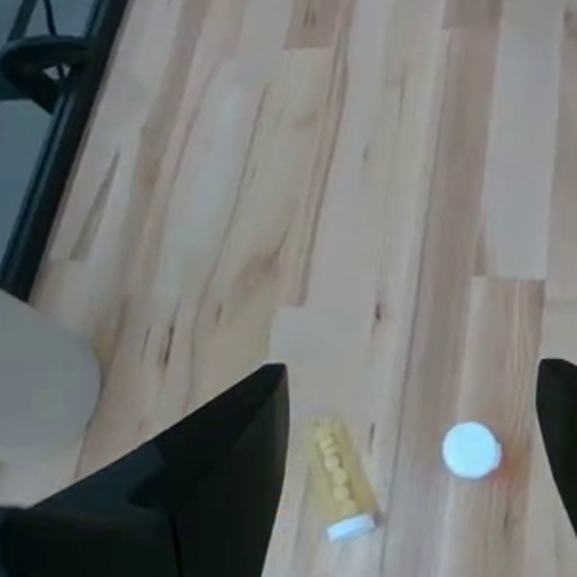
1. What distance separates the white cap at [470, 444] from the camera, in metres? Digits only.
0.294
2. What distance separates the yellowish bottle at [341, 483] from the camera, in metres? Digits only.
0.367
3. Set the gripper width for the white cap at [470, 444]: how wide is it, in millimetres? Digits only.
27
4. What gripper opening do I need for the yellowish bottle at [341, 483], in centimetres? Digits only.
3.1
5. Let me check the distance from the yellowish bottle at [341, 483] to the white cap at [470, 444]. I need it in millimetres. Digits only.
107
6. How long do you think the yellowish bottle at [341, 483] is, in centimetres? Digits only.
7.4
